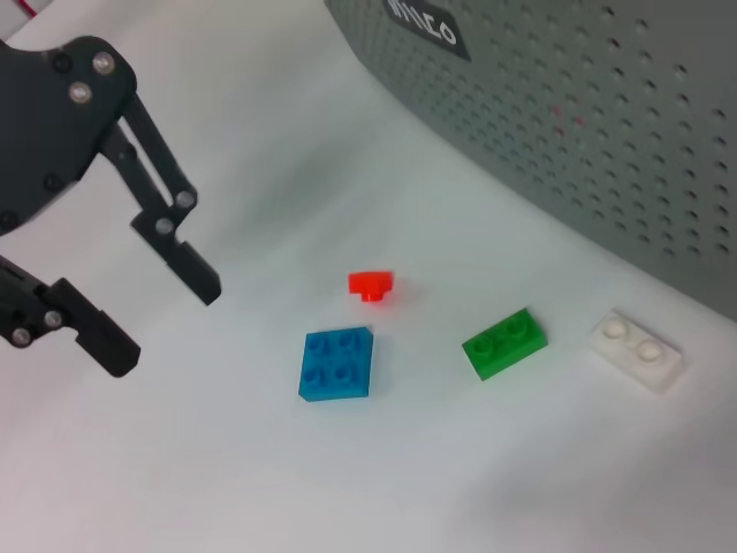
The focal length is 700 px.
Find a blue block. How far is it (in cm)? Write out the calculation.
Position in the image: (336, 362)
Edges: (302, 367), (370, 361)
Apparent size = sqrt((370 - 302)^2 + (367 - 361)^2) = 68 px
Real size ≈ 3.2 cm
Distance from the camera = focal length * real size / apparent size = 700 * 3.2 / 68 = 32.9 cm
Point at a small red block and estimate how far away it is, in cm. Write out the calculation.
Position in the image: (372, 285)
Edges: (349, 286), (392, 286)
Apparent size = 392 - 349 = 43 px
Real size ≈ 2.0 cm
Distance from the camera = focal length * real size / apparent size = 700 * 2.0 / 43 = 32.6 cm
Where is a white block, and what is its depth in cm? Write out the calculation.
Position in the image: (630, 348)
Edges: (624, 372), (649, 335)
Apparent size = sqrt((649 - 624)^2 + (372 - 335)^2) = 45 px
Real size ≈ 1.7 cm
Distance from the camera = focal length * real size / apparent size = 700 * 1.7 / 45 = 26.4 cm
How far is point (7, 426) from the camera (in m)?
0.394
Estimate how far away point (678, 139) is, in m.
0.190
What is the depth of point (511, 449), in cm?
27.2
